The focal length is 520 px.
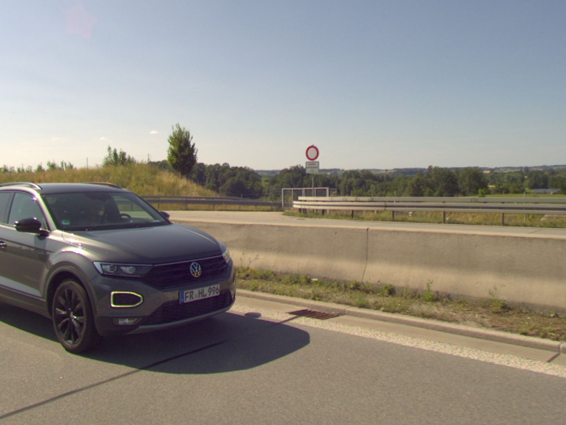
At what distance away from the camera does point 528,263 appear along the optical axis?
20.1 ft

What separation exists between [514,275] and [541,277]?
283 millimetres

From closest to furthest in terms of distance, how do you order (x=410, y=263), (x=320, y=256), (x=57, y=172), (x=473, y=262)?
(x=473, y=262) → (x=410, y=263) → (x=320, y=256) → (x=57, y=172)

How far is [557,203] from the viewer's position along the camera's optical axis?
1697 centimetres

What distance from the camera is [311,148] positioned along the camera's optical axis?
25519 millimetres

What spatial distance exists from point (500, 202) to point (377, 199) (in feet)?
14.8

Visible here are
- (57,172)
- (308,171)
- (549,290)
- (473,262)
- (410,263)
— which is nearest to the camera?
(549,290)

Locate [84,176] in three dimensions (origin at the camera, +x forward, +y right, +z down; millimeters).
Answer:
(46962, -18623, -3341)

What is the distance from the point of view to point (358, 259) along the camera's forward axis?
7.45 m

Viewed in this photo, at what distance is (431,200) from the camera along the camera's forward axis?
19360 mm

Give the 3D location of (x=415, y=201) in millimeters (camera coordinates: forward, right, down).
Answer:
(19777, 4956, -425)

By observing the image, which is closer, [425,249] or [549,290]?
[549,290]

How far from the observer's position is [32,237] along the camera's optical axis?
23.5 feet

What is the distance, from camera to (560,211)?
54.9ft

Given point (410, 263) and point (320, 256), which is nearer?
point (410, 263)

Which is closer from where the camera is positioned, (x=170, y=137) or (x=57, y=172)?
(x=170, y=137)

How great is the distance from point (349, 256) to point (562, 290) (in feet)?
8.64

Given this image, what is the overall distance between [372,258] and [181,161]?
38.5m

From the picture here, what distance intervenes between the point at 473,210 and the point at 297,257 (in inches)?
475

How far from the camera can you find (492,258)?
637 centimetres

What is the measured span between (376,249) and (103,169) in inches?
1932

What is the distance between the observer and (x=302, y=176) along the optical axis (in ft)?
84.5

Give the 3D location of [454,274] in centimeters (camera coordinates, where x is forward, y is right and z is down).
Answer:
(668, 213, 74)
